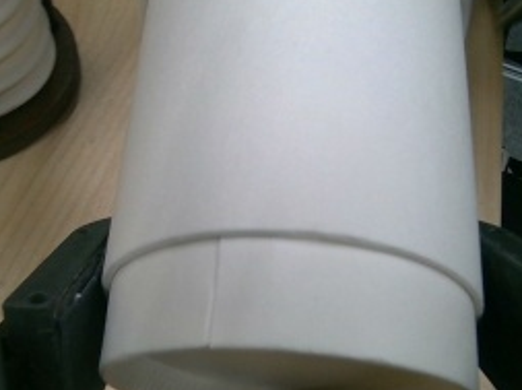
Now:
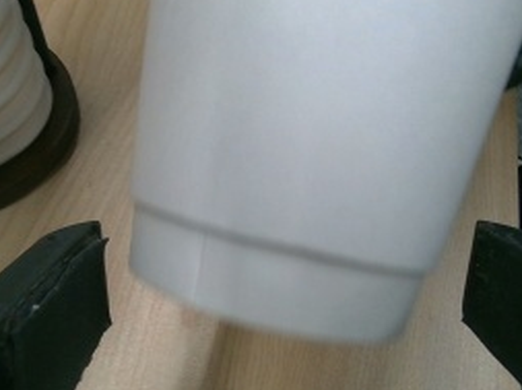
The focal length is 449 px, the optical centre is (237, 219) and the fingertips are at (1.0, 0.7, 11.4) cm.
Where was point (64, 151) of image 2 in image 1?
[66, 107]
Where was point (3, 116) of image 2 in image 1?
[9, 64]
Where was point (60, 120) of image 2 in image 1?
[63, 75]
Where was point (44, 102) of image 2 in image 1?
[48, 55]
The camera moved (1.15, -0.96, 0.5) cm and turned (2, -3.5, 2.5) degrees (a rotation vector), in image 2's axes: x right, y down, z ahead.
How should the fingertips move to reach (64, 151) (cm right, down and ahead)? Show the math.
In image 1: (66, 107)
Lens distortion: small
With the camera's turn undone = (66, 107) rotated by (-2, 3.5, -2.5) degrees = (94, 132)
Shift in x = 94 - 64 = 30 px
Pixels from centre = 94 - 237 = -143 px
Depth = (focal length · move right - pixels from centre · move ahead) / shift = (449 · 1.15 - (-143) · 0.5) / 30 = (516.35 - (-71.5)) / 30 = 587.85 / 30 = 19.6 cm
Right of the camera = (x - centre x) · depth / focal length = (64 - 237) · 19.6 / 449 = -7.6 cm
Down from the camera = (y - centre y) · depth / focal length = (151 - 219) · 19.6 / 449 = -3.0 cm
Offset = (right, down, depth) - fingertips = (-7.6, -3.0, 19.6) - (1.0, 0.7, 11.4) = (-8.6, -3.7, 8.2) cm
Between the fingers? no
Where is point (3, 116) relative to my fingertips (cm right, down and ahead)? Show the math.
In image 1: (9, 64)
Lens distortion: small
With the camera's turn undone = (9, 64) rotated by (-2, 3.5, -2.5) degrees = (39, 95)
Shift in x = 39 - 3 = 36 px
Pixels from centre = 39 - 237 = -198 px
Depth = (focal length · move right - pixels from centre · move ahead) / shift = (449 · 1.15 - (-198) · 0.5) / 36 = (516.35 - (-99)) / 36 = 615.35 / 36 = 17.1 cm
Right of the camera = (x - centre x) · depth / focal length = (3 - 237) · 17.1 / 449 = -8.9 cm
Down from the camera = (y - centre y) · depth / focal length = (116 - 219) · 17.1 / 449 = -3.9 cm
Offset = (right, down, depth) - fingertips = (-8.9, -3.9, 17.1) - (1.0, 0.7, 11.4) = (-9.9, -4.6, 5.7) cm
Between the fingers? no
